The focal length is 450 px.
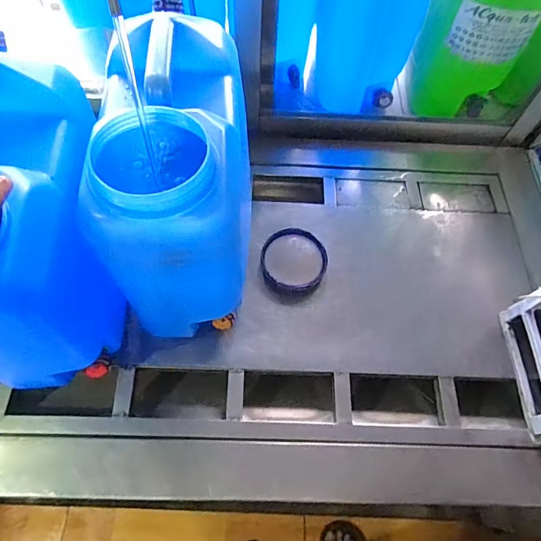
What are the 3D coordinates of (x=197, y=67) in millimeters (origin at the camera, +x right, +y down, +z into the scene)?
(-90, -249, 525)

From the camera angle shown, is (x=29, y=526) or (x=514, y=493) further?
(x=29, y=526)

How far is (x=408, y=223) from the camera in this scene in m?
0.879

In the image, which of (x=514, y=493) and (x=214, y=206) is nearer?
(x=214, y=206)

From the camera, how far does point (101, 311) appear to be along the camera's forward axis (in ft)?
2.059

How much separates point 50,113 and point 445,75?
744 millimetres

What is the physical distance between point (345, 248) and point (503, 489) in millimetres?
450

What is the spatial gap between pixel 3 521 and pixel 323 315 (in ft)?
3.176

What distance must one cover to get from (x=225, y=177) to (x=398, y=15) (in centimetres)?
53.9

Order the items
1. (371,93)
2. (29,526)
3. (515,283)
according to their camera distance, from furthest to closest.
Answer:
(29,526)
(371,93)
(515,283)

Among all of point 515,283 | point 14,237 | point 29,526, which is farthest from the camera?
point 29,526

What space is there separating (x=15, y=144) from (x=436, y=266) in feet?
2.357

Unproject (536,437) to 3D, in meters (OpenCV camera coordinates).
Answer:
(0.405, 0.252, 0.709)

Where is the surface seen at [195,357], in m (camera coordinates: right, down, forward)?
(-0.122, 0.139, 0.751)

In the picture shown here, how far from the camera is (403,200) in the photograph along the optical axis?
890mm

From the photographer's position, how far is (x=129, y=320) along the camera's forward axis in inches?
30.01

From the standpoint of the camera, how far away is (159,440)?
27.87 inches

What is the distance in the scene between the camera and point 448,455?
744 millimetres

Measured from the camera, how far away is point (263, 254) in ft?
2.663

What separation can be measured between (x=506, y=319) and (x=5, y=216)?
0.752 metres

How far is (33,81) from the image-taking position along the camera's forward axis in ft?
1.575

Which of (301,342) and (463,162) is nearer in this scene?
(301,342)

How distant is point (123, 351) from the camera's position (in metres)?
0.750
